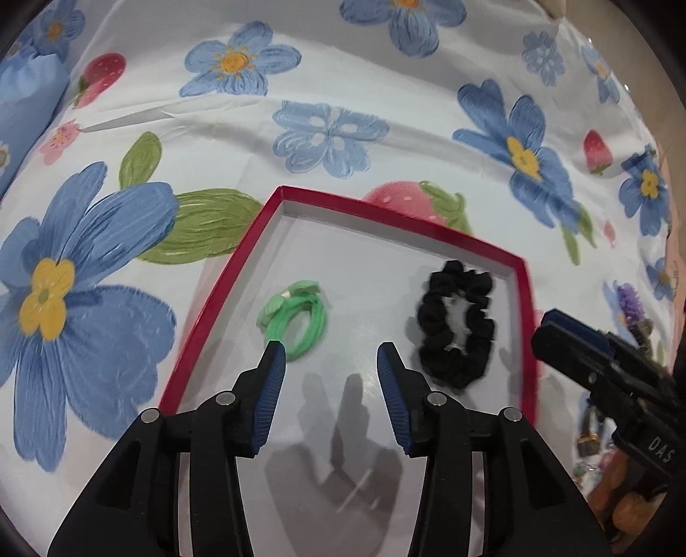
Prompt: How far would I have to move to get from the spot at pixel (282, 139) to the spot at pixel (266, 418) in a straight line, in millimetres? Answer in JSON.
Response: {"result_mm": 227}

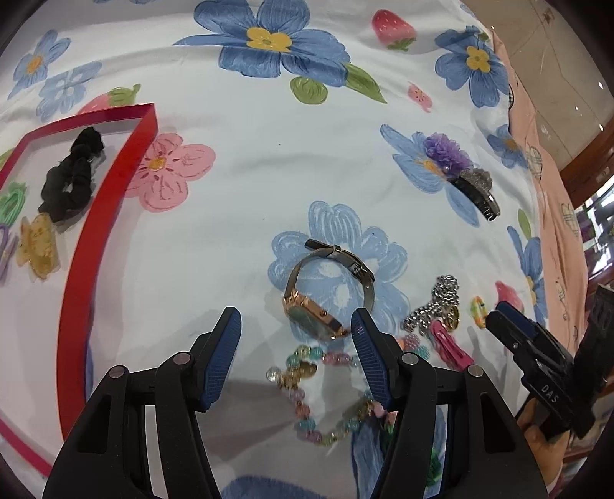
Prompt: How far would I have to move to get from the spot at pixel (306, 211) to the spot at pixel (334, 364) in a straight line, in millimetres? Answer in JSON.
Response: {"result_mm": 106}

